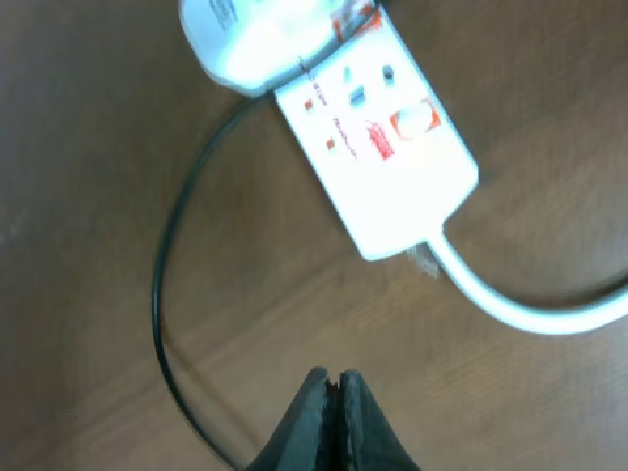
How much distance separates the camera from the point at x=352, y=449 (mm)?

61 mm

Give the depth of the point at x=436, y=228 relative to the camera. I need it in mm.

199 mm

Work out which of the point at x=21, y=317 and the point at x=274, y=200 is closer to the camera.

The point at x=274, y=200

